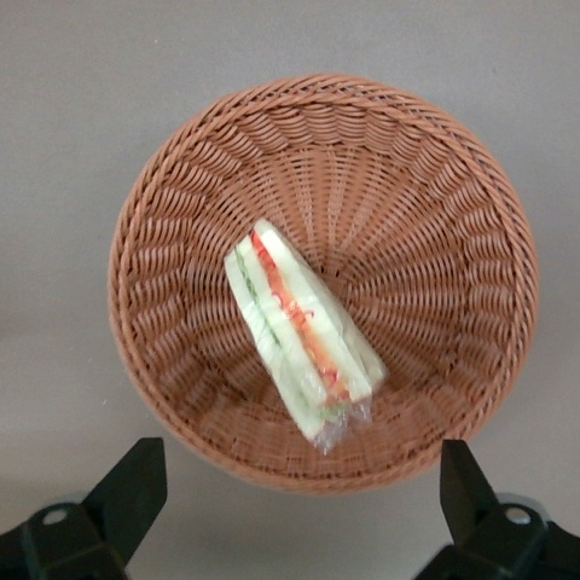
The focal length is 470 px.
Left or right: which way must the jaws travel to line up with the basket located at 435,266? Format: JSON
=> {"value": "right"}
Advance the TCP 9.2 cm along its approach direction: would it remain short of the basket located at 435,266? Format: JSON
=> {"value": true}
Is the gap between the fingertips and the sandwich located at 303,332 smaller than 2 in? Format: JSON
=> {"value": false}
